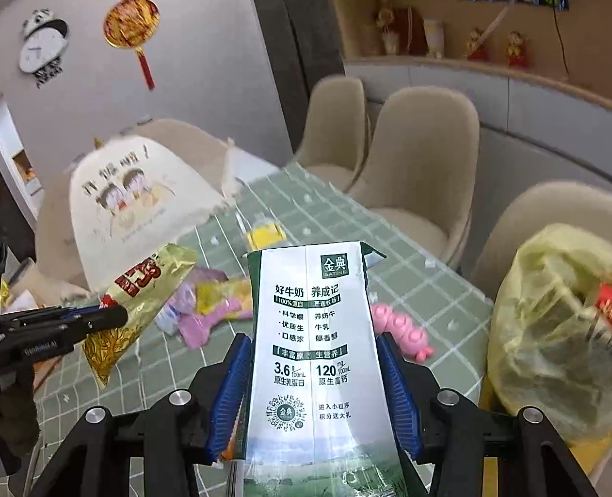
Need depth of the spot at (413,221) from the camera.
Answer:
102.7 centimeters.
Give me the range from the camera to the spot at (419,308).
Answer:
33.7 centimeters.
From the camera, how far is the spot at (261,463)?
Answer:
7.4 centimeters.
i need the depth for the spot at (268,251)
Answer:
14.5 centimeters.
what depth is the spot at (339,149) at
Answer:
137.2 centimeters.
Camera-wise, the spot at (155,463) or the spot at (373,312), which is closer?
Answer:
The spot at (155,463).
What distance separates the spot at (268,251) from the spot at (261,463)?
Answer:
9.6 centimeters.
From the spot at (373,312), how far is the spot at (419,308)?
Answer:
6.4 centimeters.
